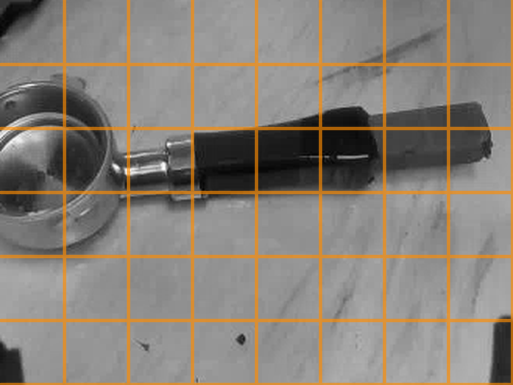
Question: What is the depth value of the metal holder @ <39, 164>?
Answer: approximately 37.0 centimetres

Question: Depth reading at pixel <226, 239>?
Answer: approximately 37.8 centimetres

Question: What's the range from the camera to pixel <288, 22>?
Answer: approximately 43.3 centimetres

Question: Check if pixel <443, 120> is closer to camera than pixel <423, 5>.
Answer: yes

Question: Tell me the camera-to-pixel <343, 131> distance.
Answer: approximately 37.4 centimetres

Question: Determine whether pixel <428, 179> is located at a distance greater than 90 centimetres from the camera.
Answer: no

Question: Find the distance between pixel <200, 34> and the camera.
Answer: approximately 42.8 centimetres

